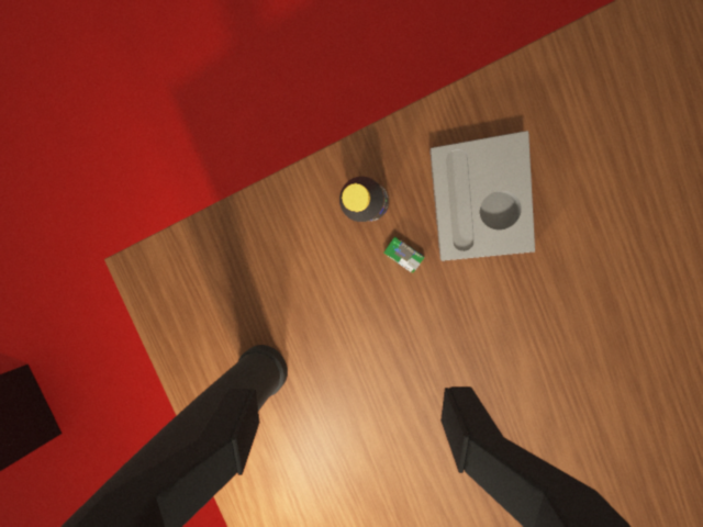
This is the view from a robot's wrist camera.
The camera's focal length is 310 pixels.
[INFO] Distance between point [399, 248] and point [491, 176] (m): 0.15 m
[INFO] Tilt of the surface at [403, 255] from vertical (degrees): 90 degrees
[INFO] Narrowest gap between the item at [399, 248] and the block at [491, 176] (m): 0.02 m
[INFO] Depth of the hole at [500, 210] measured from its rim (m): 0.02 m
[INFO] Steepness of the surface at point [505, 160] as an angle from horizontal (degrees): 0 degrees
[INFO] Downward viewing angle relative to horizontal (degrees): 75 degrees
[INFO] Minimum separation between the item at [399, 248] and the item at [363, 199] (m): 0.04 m
